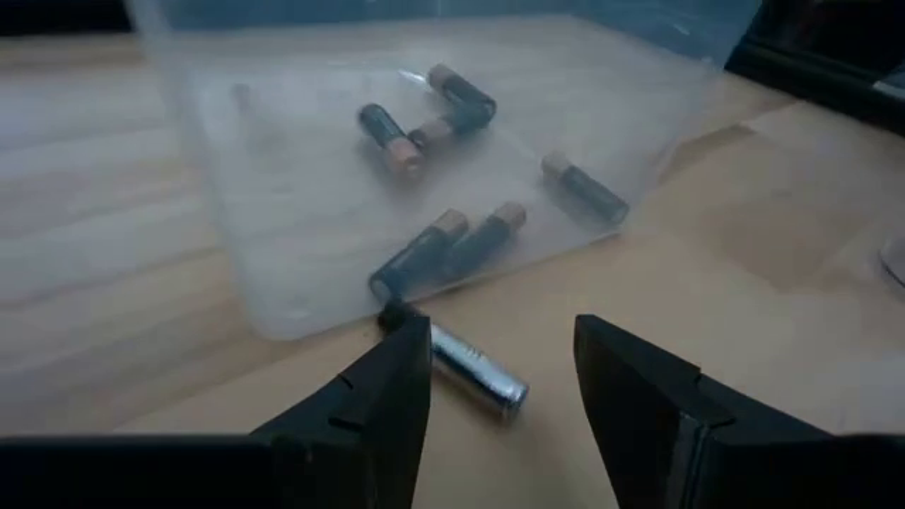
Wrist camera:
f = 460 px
Question: Find the depth of the black-and-silver battery near (x=416, y=262).
Answer: Somewhere near 14.0 centimeters.

Question: Say the move that gets the fingers lined up with the black-and-silver battery near (x=416, y=262).
Answer: It needs 2.2 centimeters left and 0.7 centimeters up.

Question: What planar move lines the claw up with the silvery-grey battery near (x=482, y=376), no forward motion?
Answer: Shift 0.3 centimeters left and 1.3 centimeters down.

